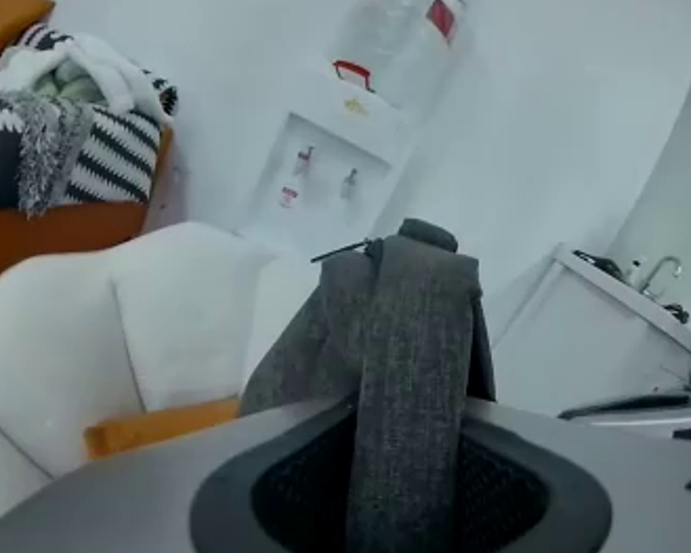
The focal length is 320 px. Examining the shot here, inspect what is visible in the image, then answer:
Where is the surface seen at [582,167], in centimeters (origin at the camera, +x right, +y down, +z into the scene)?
(84.0, -37.5, 89.8)

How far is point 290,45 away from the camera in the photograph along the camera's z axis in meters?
0.778

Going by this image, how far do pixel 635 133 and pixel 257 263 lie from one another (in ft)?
4.504

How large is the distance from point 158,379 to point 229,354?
114mm

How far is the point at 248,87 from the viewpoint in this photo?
829 mm

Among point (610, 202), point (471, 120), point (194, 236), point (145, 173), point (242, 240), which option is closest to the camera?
point (194, 236)

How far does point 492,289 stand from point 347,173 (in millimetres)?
748

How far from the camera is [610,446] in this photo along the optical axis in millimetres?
57

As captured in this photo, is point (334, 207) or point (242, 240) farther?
point (334, 207)

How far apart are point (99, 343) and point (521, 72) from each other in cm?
121.6

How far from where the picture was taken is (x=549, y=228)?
3.256ft

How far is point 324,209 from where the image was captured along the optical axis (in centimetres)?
68.5

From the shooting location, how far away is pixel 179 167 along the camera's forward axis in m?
0.928

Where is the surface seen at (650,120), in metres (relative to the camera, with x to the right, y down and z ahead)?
(1.173, -0.580, 0.809)

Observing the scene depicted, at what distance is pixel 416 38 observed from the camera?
0.555 m

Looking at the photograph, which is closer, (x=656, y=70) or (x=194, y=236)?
(x=194, y=236)

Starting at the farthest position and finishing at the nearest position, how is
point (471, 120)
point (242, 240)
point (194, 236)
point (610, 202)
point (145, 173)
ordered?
1. point (610, 202)
2. point (471, 120)
3. point (145, 173)
4. point (242, 240)
5. point (194, 236)

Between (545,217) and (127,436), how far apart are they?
1.229 meters

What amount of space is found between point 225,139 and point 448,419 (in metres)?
1.012

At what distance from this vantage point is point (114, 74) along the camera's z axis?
0.565m

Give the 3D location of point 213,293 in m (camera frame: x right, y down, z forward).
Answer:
(-0.209, 0.029, 0.492)

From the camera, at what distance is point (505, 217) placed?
3.218 ft

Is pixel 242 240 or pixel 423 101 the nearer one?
pixel 242 240
